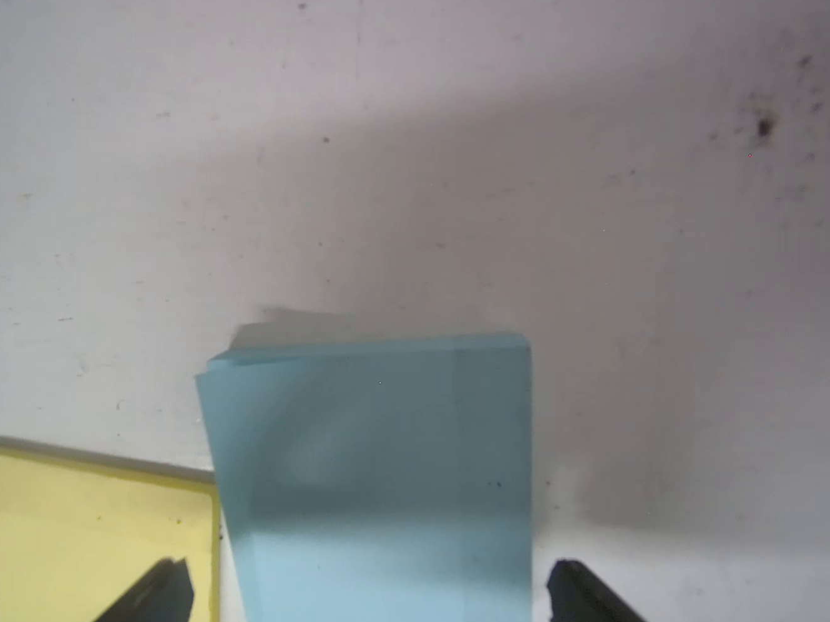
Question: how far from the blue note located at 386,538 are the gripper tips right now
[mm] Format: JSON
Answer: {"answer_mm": 14}

